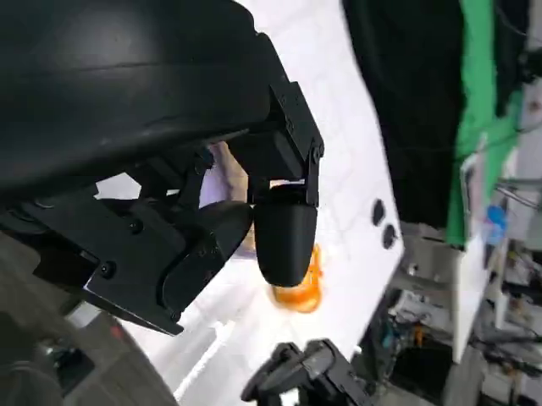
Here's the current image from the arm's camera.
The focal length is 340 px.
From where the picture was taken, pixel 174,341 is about 35 centimeters away.
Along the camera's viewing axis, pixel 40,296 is 87 centimeters out.
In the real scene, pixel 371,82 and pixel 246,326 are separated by 68 centimeters, point to point.
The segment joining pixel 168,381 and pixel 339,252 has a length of 35 centimeters.
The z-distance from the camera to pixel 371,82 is 84 centimeters.
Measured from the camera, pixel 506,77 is 95 centimeters away.
